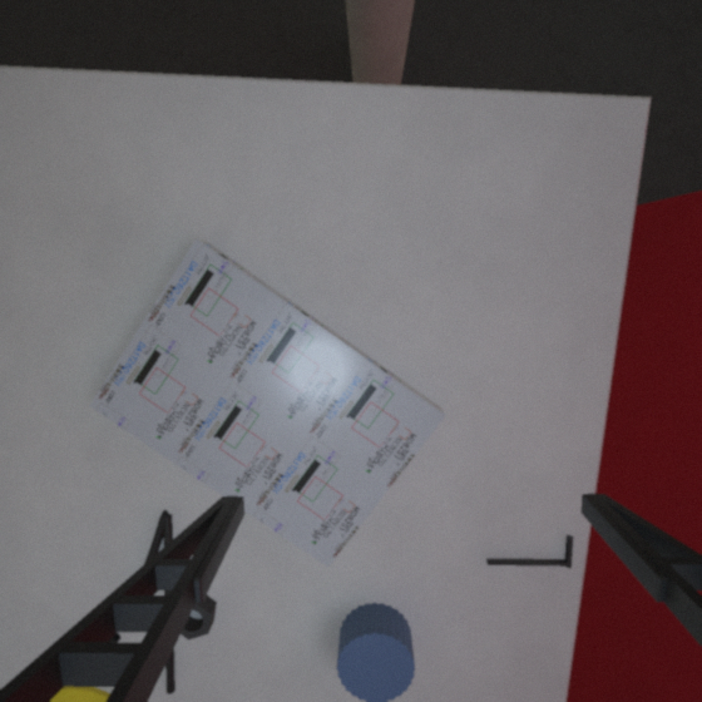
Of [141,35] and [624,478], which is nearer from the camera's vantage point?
[624,478]

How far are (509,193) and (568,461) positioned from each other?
0.574ft

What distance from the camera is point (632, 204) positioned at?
0.31 metres

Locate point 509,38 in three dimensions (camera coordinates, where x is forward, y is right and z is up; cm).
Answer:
(95.5, 28.9, 57.1)

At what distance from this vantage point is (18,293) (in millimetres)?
336

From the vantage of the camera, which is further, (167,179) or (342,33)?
(342,33)

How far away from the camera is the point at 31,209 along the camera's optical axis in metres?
0.33

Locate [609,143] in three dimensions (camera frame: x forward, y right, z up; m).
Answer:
(0.309, 0.153, 0.122)

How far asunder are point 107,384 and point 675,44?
3.683 ft

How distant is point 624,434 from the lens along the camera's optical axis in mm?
801

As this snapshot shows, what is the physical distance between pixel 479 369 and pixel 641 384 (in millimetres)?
550

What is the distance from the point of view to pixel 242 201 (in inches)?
12.67

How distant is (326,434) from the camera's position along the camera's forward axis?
0.33 m

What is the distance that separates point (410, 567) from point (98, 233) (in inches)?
11.75

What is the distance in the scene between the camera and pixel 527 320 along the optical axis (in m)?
0.33

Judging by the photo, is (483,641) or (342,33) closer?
(483,641)

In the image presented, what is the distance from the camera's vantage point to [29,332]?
0.34m
